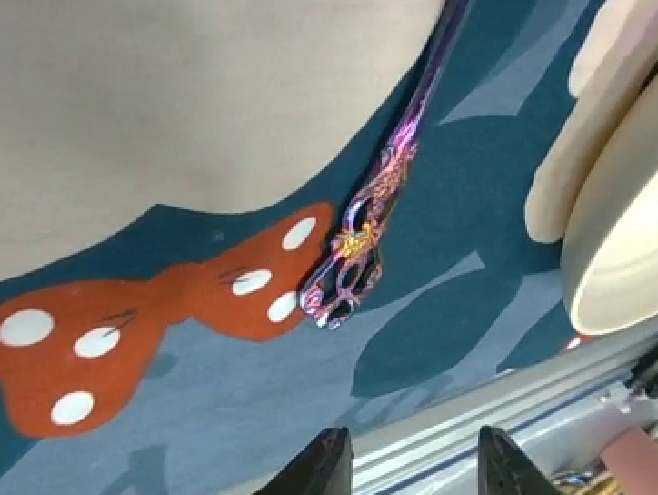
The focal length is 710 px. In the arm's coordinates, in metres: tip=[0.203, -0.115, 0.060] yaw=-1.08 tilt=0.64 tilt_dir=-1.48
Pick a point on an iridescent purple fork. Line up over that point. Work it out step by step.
Iridescent purple fork: pixel (348, 275)
Going straight down, the gripper lands at: (297, 280)
Offset right in the image ~ 0.013 m
Offset up in the image ~ -0.008 m
Image right, in the arm's axes = (cos(yaw), sin(yaw)) = (cos(-1.08), sin(-1.08)) = (0.471, -0.882)
Image up, in the arm's axes = (-sin(yaw), cos(yaw)) = (0.882, 0.471)
Move = offset right * image right + offset up * image up = 0.013 * (0.471, -0.882) + (-0.008) * (0.882, 0.471) = (-0.001, -0.015) m
New position = tip + move = (0.203, -0.115) + (-0.001, -0.015) = (0.202, -0.130) m
Length of the move = sqrt((-0.001)**2 + (-0.015)**2) = 0.015 m
Lined up to begin with (within 0.02 m)? 0.015 < 0.02, so yes
